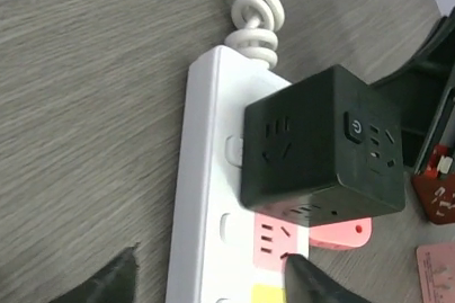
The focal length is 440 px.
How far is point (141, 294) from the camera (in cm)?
21.5
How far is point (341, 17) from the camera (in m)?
0.385
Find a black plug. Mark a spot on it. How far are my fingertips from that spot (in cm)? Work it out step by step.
Where the fingertips would meet: pixel (213, 258), depth ≈ 14.9 cm
Black plug: pixel (323, 145), depth ≈ 19.1 cm
Forward = object depth - fingertip depth = 19.1 - 14.9 = 4.2 cm
Right of the fingertips ≈ 4.7 cm
Down from the fingertips ≈ -4.3 cm
Straight-line distance = √(forward² + right² + down²) = √(4.2² + 4.7² + (-4.3)²) = 7.6 cm
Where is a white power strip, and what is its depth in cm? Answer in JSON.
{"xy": [228, 247], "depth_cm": 21.5}
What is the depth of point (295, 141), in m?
0.204
